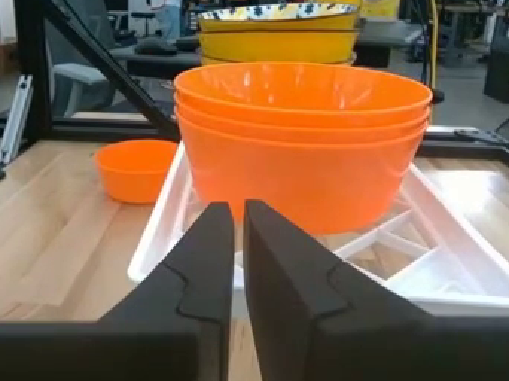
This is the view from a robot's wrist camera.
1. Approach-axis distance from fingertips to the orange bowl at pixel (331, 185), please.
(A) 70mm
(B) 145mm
(A)
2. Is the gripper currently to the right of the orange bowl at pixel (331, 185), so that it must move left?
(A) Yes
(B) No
(B)
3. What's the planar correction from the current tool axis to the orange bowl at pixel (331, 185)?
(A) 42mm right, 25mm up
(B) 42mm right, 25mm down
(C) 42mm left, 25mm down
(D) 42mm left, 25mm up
(B)
